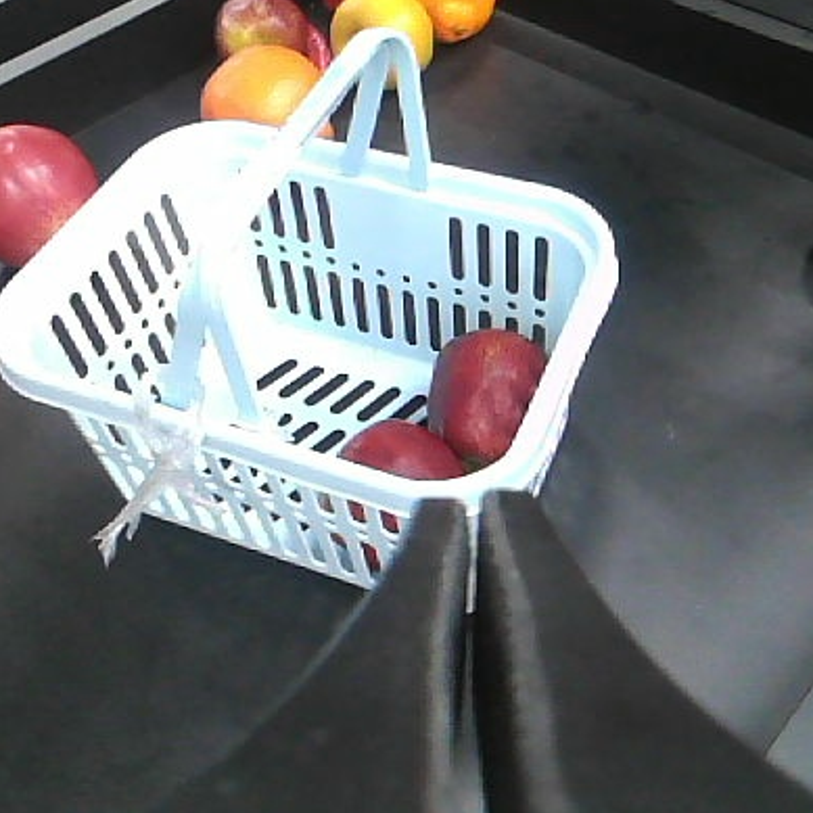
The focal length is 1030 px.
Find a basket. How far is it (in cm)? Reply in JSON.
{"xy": [251, 297], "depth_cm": 65.4}
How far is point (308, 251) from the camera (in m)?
0.611
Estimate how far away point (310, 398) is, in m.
0.633
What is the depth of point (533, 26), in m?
0.921
